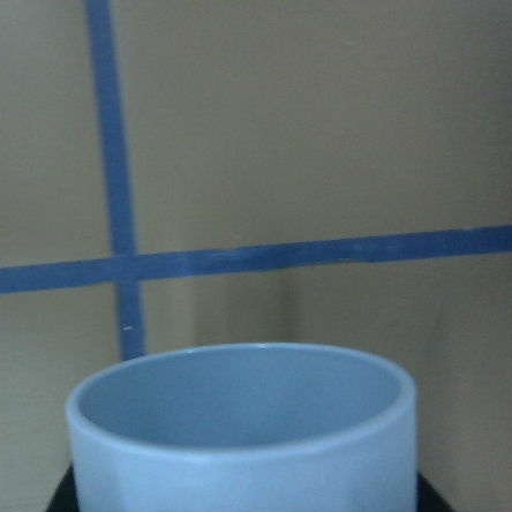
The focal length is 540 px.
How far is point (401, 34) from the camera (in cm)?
20.3
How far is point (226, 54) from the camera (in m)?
0.205
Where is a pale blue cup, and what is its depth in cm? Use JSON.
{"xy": [202, 472], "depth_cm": 9.9}
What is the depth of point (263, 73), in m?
0.205
